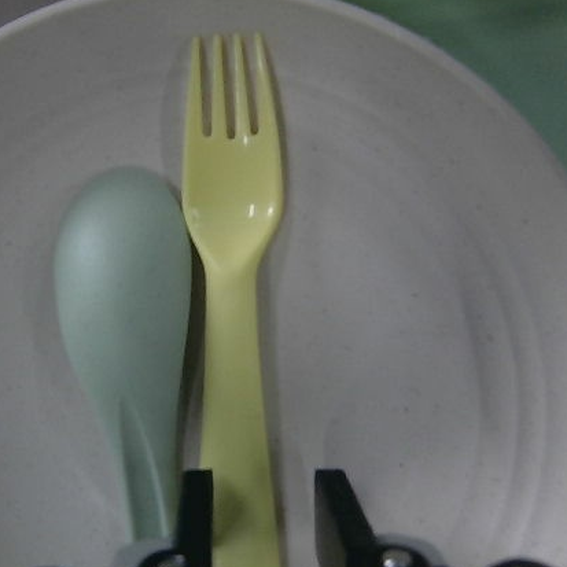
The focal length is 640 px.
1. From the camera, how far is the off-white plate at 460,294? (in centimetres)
15.9 cm
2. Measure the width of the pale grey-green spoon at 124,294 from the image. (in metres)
0.031 m
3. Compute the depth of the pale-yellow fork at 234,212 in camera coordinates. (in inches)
6.4 in
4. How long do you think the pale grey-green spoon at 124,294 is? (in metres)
0.080 m
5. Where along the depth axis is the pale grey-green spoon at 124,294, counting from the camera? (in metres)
0.158 m
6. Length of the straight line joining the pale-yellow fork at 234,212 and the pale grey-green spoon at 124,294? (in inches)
1.4 in
